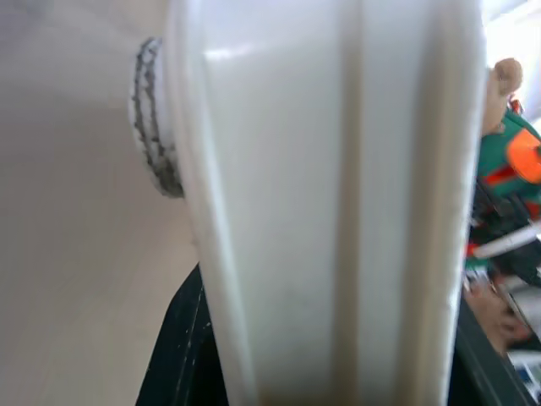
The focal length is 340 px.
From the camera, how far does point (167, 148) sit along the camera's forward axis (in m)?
0.060

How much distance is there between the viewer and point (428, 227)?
59mm

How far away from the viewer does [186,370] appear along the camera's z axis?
0.057 metres

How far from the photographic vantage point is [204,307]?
0.213 feet

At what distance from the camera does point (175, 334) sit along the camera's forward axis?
0.062 m
